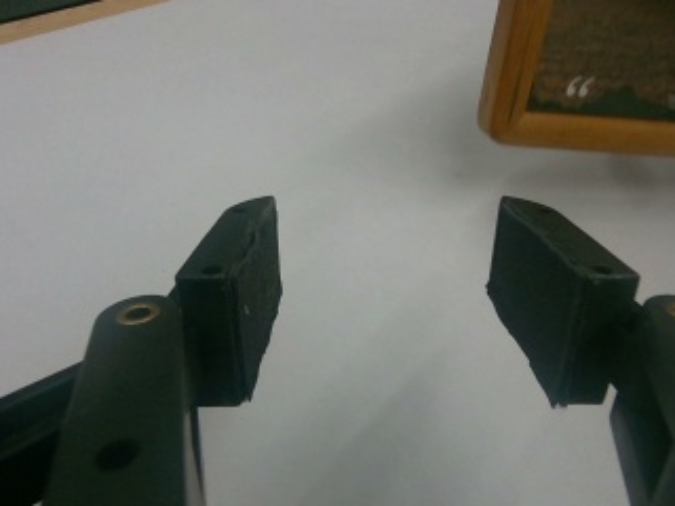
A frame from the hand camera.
Given the spot at pixel [93, 41] and the spot at pixel [79, 342], return the one closer to the camera. Answer: The spot at pixel [79, 342]
Depth-wise, the spot at pixel [534, 91] or the spot at pixel [469, 190]: which comes first? Answer: The spot at pixel [534, 91]
Depth reading at the spot at pixel [319, 218]? Answer: 205 mm
need distance the spot at pixel [319, 218] to the spot at pixel [469, 190] Answer: 76 mm
